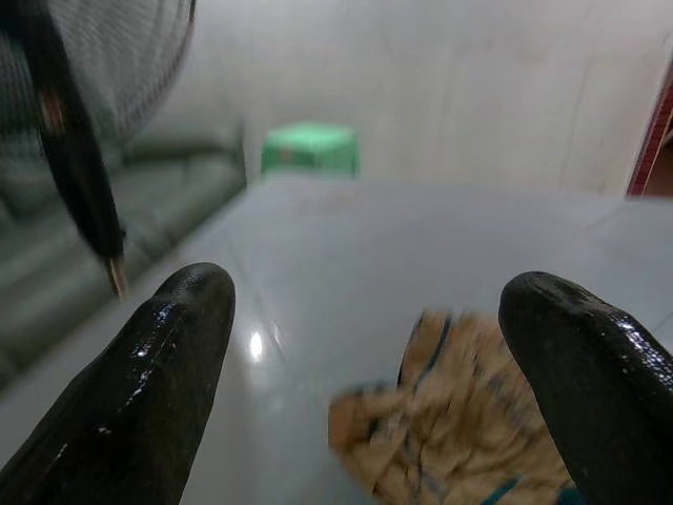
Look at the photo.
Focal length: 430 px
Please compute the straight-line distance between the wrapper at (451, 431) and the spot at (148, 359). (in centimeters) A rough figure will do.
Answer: 16
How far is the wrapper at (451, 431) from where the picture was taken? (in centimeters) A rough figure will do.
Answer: 19
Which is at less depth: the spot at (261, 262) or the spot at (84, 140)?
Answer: spot at (261, 262)
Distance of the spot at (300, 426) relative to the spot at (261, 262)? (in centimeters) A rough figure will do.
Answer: 19
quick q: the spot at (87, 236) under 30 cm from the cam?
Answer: no
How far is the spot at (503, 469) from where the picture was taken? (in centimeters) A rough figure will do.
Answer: 17
